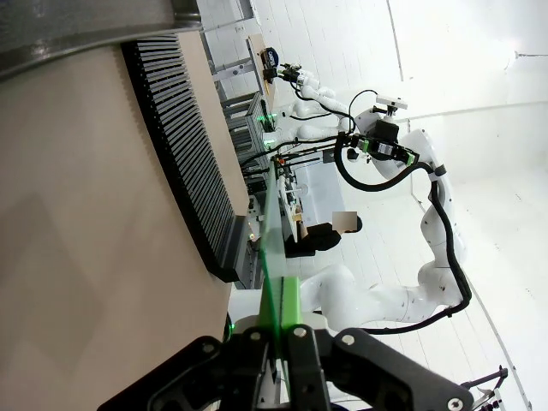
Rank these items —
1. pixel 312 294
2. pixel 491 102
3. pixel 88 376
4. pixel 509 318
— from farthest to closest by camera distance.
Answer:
pixel 491 102 → pixel 509 318 → pixel 312 294 → pixel 88 376

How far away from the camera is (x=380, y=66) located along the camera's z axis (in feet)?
12.17

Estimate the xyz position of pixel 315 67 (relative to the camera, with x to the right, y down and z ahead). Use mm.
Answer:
(550, -1887, 3781)

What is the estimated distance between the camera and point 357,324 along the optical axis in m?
0.78

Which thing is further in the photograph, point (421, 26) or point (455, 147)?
point (455, 147)

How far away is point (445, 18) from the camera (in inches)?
125.60

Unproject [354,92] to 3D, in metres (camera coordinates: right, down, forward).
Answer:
(1.110, -1.618, 3.947)

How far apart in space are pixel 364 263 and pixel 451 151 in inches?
92.23

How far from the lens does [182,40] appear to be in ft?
1.84

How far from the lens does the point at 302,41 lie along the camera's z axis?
359.0cm

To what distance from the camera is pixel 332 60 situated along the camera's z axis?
3.72 m

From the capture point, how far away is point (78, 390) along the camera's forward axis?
18.3cm

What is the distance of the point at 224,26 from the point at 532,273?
16.021 ft

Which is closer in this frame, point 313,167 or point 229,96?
point 313,167

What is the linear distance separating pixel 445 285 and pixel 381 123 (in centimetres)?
47.4

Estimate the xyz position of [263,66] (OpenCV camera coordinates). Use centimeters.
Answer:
(-8.3, -113.2, 226.6)

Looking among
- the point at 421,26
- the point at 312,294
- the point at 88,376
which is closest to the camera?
the point at 88,376

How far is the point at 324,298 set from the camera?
0.82m

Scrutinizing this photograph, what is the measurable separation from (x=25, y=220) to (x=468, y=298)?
92.0 cm

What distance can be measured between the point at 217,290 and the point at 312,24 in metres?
3.89

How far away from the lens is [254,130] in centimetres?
228.5

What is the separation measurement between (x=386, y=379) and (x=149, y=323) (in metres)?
0.30
